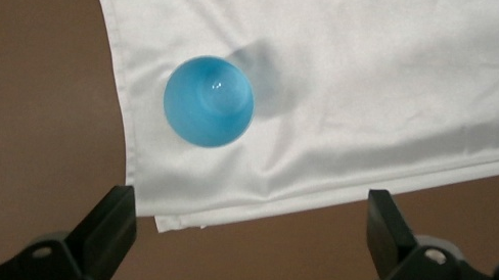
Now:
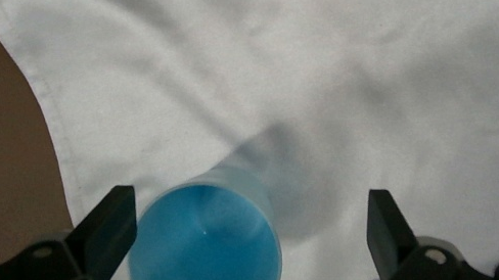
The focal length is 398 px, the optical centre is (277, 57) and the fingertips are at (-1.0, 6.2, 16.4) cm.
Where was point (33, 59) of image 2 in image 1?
out of view
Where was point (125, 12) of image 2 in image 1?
out of view
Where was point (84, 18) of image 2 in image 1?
out of view
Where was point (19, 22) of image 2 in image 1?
out of view
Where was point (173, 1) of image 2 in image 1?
out of view
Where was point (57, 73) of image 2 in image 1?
out of view
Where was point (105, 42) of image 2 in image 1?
out of view
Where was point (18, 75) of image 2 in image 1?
out of view
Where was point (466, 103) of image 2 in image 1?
[394, 44]
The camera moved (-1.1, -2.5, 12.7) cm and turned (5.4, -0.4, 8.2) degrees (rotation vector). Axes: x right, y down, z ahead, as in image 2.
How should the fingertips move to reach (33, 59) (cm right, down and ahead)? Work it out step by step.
In image 1: out of view, so can't triangulate
Estimated depth ≈ 27.8 cm
Right of the camera ≈ -17.3 cm
Down from the camera ≈ 0.2 cm
From the fingertips = (right, down, depth) − fingertips = (-17.3, 0.2, 27.8) − (-1.0, 6.2, 16.4) = (-16.3, -6.0, 11.4) cm
Between the fingers? no
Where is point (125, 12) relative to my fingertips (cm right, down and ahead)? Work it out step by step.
In image 1: out of view, so can't triangulate
Estimated depth ≈ 28.0 cm
Right of the camera = (x − centre x) × depth / focal length = (125 − 277) × 28.0 / 398 = -10.7 cm
Down from the camera = (y − centre y) × depth / focal length = (12 − 57) × 28.0 / 398 = -3.2 cm
From the fingertips = (right, down, depth) − fingertips = (-10.7, -3.2, 28.0) − (-1.0, 6.2, 16.4) = (-9.7, -9.4, 11.6) cm
Between the fingers? no
